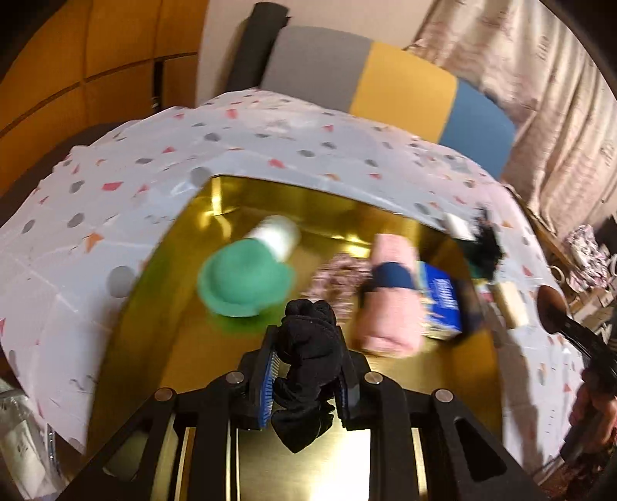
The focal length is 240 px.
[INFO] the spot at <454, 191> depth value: 20.7 inches
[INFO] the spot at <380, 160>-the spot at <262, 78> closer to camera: the spot at <380, 160>
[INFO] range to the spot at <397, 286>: 7.1 inches
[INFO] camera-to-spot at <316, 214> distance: 9.6 inches
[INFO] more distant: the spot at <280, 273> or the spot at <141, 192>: the spot at <141, 192>
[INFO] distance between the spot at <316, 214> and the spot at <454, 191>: 20.1 inches
